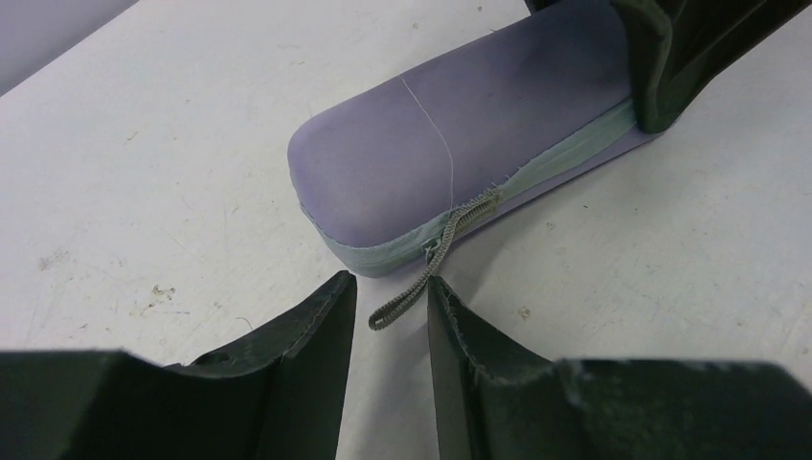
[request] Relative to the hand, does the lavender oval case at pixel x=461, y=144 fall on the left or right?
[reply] Hmm, right.
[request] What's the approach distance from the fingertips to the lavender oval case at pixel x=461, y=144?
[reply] Still 3.6 cm.
